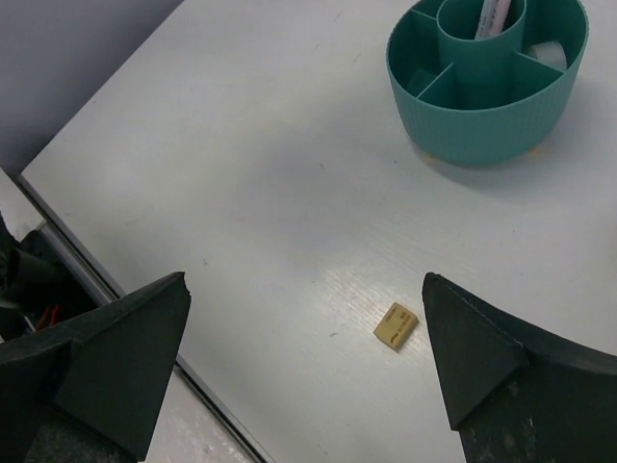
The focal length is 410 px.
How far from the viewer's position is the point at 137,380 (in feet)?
0.365

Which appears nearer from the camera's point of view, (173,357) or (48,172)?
(173,357)

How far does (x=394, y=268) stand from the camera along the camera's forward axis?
0.359 meters

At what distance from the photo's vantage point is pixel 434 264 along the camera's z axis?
34.8cm

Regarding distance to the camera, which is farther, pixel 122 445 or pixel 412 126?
pixel 412 126

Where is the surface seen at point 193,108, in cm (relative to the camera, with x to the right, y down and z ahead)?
(-15.4, -16.4, 54.8)

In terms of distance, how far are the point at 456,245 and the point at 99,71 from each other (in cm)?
65.3

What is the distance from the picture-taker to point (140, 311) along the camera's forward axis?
0.113 m

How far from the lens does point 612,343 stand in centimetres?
28.0

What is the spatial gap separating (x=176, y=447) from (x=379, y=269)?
0.236 meters

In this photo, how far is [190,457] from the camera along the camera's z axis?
13.74 inches

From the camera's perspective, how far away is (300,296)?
1.247ft

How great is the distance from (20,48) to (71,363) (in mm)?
704

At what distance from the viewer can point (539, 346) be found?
0.079m

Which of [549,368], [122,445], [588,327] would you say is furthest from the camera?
[588,327]

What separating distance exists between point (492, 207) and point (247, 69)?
366mm

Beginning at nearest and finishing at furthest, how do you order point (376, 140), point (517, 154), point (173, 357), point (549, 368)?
point (549, 368) → point (173, 357) → point (517, 154) → point (376, 140)

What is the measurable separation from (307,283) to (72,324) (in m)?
0.292

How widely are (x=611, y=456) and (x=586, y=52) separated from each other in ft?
1.466

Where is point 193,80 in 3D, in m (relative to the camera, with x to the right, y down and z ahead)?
(-0.162, -0.211, 0.574)

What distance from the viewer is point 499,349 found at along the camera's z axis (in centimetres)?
8.4

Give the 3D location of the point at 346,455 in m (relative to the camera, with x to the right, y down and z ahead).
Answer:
(0.030, 0.172, 0.311)

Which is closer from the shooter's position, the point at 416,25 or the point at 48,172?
the point at 416,25
